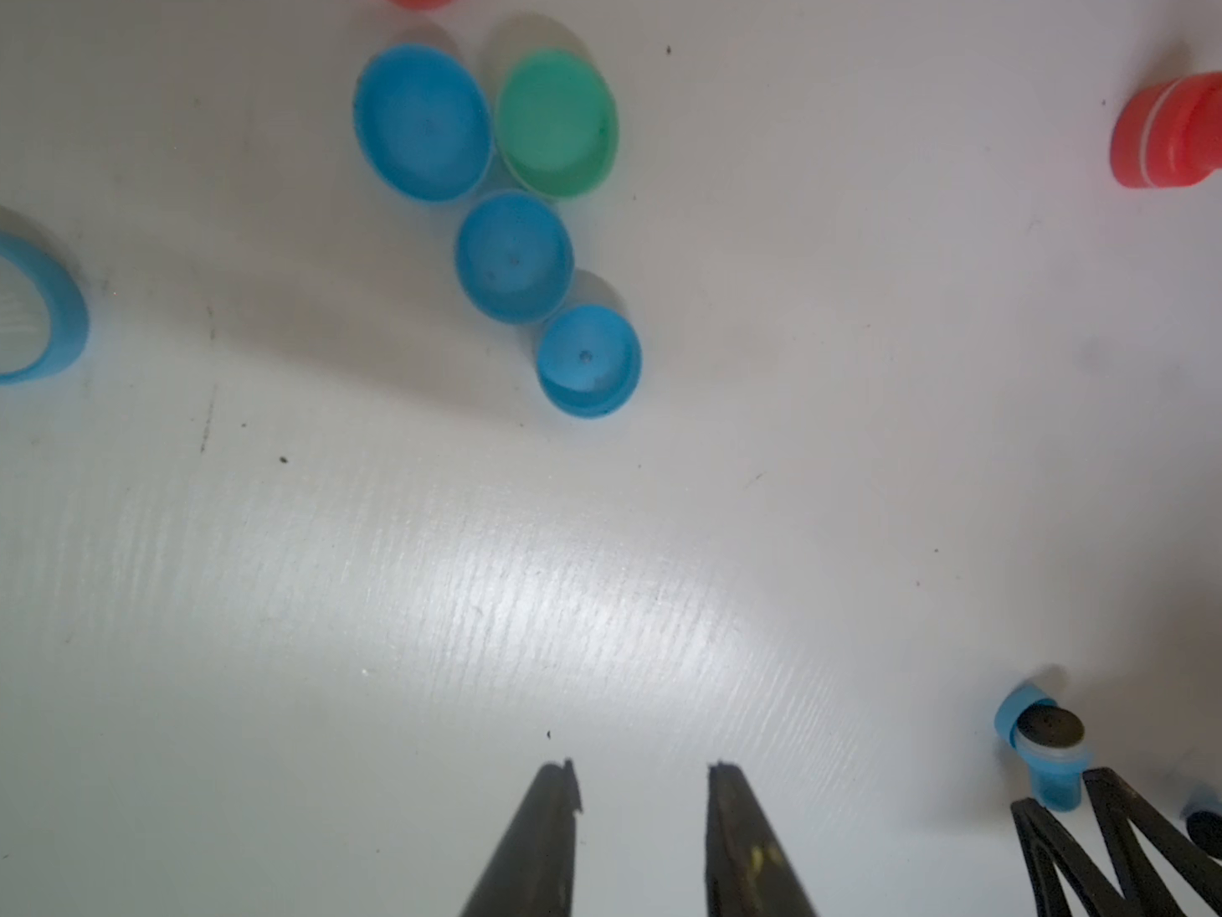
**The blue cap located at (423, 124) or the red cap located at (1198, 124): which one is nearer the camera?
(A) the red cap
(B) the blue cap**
(B) the blue cap

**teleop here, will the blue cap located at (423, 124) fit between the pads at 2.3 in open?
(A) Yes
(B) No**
(A) Yes

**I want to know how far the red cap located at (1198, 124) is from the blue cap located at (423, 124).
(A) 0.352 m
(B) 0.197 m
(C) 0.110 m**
(B) 0.197 m

